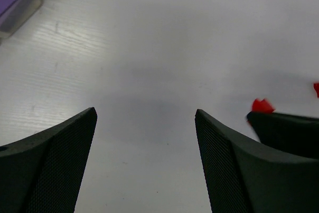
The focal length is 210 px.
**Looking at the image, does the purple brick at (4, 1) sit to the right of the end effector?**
no

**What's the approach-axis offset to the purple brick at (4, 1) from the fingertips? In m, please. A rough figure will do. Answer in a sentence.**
Counting only the direction the gripper points, the purple brick at (4, 1) is ahead of the jaw tips by 0.14 m.

